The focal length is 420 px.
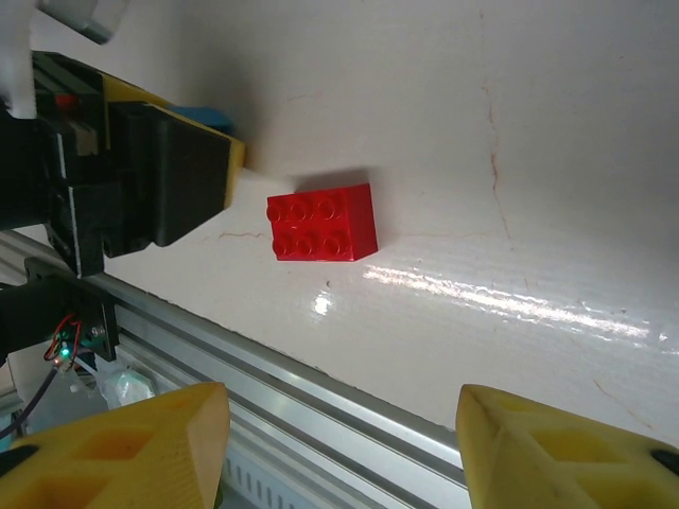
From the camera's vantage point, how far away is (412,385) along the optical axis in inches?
7.76

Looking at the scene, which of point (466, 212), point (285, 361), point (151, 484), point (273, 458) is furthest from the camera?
point (273, 458)

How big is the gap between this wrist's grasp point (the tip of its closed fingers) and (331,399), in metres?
0.15

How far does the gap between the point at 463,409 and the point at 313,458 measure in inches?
7.70

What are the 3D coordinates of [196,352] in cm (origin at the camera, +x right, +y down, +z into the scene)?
(-10.6, 7.4, 31.3)

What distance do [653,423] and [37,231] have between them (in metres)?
0.56

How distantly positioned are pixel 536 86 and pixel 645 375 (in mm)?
103

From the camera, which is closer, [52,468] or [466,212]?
[52,468]

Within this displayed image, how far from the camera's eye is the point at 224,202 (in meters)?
0.21

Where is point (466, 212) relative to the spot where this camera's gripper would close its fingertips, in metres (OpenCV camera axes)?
(0.049, -0.050, 0.068)

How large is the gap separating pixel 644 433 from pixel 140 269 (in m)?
0.33

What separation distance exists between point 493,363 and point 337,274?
0.271 ft

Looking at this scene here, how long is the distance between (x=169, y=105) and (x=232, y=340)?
0.496 ft

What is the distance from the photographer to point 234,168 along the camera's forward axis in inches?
7.93

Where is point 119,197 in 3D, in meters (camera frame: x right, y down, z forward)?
(-0.083, -0.022, 0.159)

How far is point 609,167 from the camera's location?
130 millimetres

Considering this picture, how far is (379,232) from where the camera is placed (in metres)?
0.19

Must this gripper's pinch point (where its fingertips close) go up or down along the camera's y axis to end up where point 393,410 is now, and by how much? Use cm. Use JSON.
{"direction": "down", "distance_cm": 4.5}

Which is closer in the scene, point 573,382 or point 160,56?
point 573,382

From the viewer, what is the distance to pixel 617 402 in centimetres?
14.4

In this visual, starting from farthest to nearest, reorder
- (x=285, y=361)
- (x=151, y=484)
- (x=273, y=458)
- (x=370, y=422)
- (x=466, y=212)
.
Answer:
(x=273, y=458) > (x=285, y=361) > (x=370, y=422) > (x=466, y=212) > (x=151, y=484)

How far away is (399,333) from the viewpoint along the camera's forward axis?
195 mm

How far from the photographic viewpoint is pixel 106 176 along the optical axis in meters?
0.16

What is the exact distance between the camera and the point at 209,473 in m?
0.08

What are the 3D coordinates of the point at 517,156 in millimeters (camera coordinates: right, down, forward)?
(63, -35, 146)

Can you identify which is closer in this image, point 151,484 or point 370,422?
point 151,484

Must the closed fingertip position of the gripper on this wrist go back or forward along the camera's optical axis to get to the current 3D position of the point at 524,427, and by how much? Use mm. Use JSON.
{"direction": "back", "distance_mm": 23}
